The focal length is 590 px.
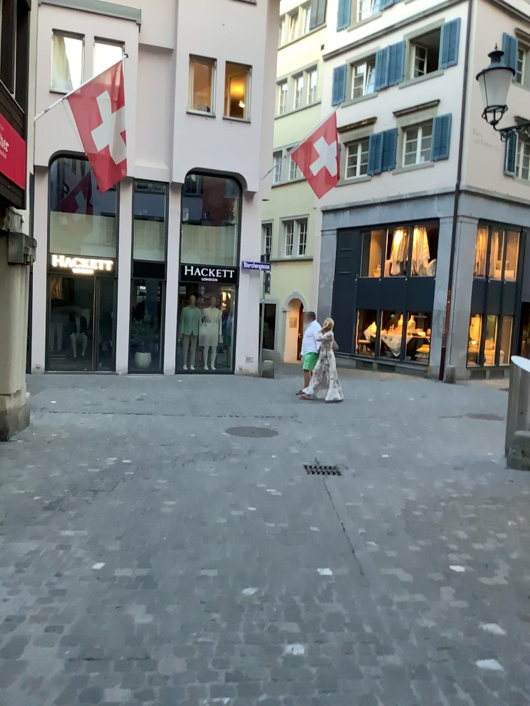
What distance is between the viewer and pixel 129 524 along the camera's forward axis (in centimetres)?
409

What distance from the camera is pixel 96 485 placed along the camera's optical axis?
4.99 m

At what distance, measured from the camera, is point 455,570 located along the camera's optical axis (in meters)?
3.59

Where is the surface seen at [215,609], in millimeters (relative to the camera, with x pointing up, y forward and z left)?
(-1305, 2891, 240)

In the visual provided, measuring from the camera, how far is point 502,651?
266 cm

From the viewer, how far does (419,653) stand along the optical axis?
2605 millimetres

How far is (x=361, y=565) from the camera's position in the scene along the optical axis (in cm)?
361

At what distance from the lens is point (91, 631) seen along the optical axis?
261 cm

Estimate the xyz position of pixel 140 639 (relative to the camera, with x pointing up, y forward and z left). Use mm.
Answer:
(-1293, 2570, 540)

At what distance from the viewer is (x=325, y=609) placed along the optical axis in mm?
2977

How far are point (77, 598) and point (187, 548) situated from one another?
90 centimetres

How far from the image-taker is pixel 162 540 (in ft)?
12.5

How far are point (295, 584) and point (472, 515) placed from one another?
6.83 feet

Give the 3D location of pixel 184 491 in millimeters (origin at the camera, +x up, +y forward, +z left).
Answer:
(-1235, 4965, 669)
